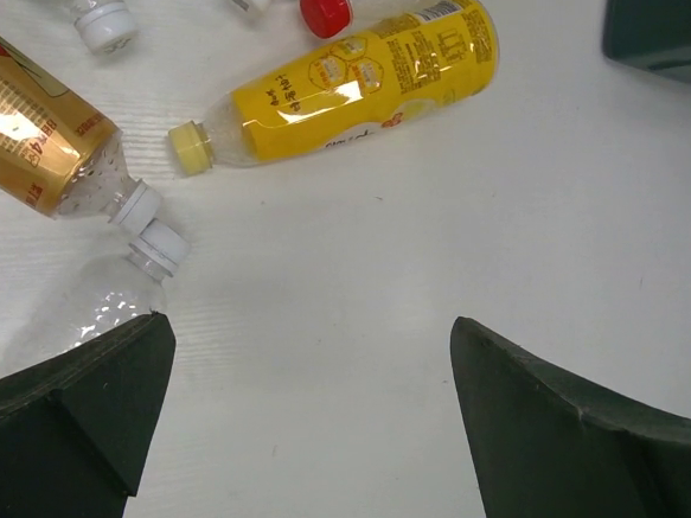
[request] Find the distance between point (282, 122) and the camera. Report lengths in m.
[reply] 0.310 m
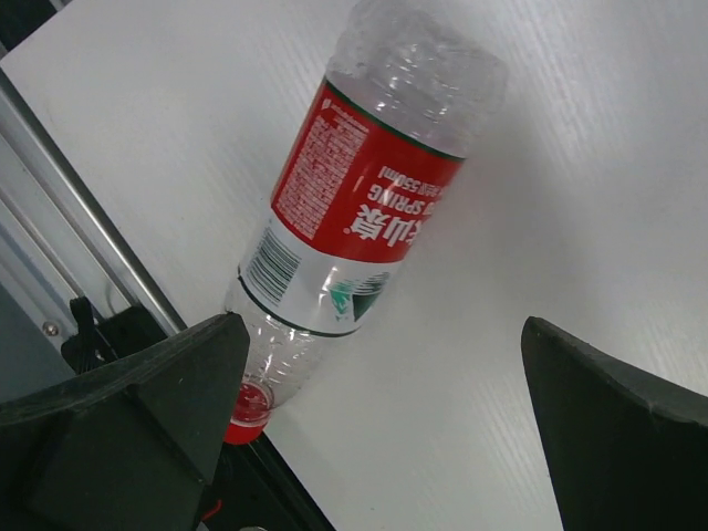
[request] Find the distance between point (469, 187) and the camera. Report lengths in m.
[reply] 0.223 m
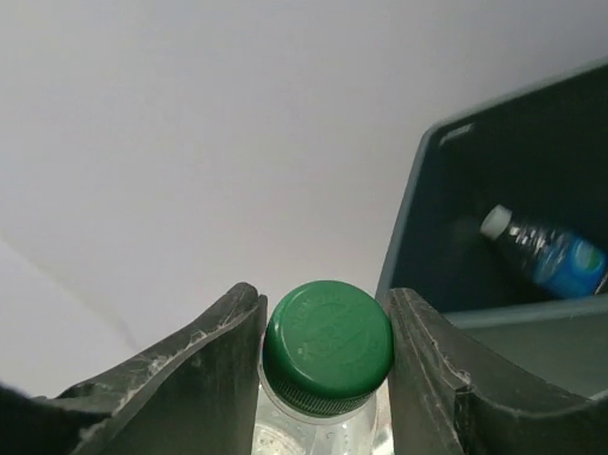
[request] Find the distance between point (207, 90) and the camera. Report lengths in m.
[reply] 0.651 m
